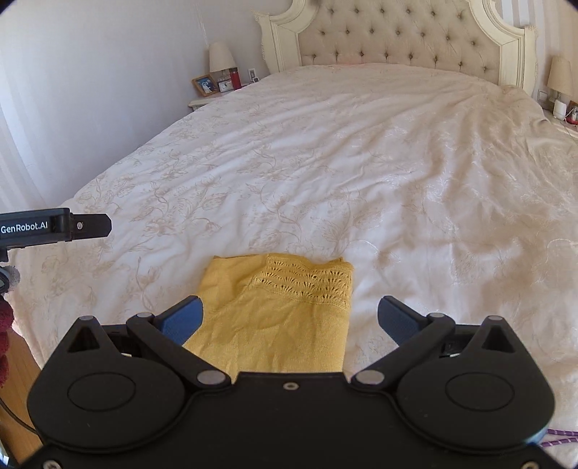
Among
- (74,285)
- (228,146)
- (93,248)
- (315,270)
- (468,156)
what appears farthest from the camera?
(228,146)

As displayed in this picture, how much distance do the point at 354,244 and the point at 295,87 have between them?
1020 mm

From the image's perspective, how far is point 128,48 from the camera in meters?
1.13

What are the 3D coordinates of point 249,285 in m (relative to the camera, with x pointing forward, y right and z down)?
(0.354, -0.059, 0.063)

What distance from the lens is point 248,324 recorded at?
0.31 metres

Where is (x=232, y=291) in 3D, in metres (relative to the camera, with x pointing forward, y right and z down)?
(0.361, -0.085, 0.074)

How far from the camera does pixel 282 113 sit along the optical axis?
88.9cm

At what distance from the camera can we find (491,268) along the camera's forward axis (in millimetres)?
306

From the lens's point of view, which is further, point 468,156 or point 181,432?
point 468,156

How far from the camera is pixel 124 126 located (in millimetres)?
1333

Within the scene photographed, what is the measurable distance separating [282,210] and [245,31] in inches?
72.37

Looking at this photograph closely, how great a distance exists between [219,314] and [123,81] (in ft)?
5.56

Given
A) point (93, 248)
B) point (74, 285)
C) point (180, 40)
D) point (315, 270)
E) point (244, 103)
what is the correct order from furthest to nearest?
point (180, 40), point (244, 103), point (93, 248), point (74, 285), point (315, 270)

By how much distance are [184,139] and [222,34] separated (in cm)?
144.7

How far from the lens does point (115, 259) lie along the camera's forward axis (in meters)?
0.46

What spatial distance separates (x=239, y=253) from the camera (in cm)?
43.2

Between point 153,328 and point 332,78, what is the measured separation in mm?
1380

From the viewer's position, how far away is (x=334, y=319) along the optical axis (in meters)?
0.29

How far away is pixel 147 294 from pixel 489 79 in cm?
190.6

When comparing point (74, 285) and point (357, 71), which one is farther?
point (357, 71)

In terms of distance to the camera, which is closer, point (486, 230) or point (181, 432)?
point (181, 432)

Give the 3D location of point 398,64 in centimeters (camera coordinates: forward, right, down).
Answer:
(130.7, 64.7, -107.5)

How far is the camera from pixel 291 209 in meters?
0.49
